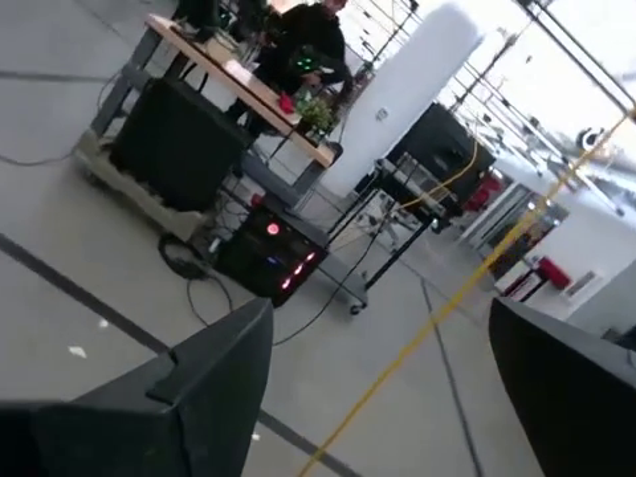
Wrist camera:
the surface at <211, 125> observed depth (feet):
7
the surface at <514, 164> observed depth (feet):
15
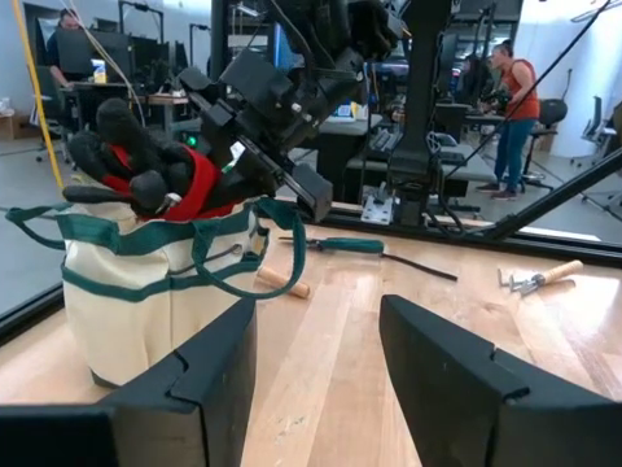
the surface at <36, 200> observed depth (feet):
11
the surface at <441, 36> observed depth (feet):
2
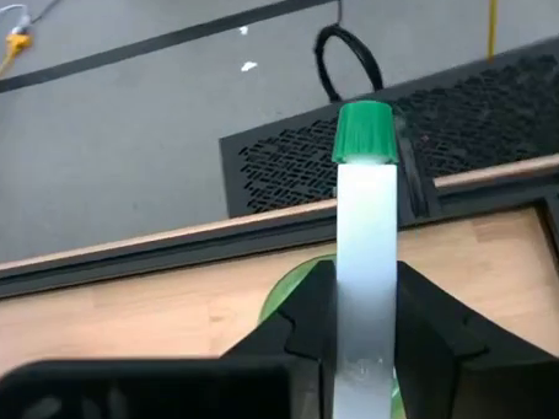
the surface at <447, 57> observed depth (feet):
4
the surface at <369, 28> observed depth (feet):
4
